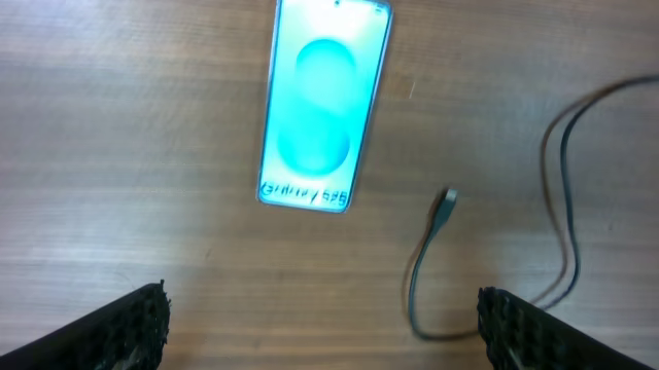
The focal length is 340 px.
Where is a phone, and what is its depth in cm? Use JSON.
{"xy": [331, 37], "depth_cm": 21.0}
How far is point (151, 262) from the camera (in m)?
0.27
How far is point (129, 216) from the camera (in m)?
0.25
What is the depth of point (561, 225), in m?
0.29
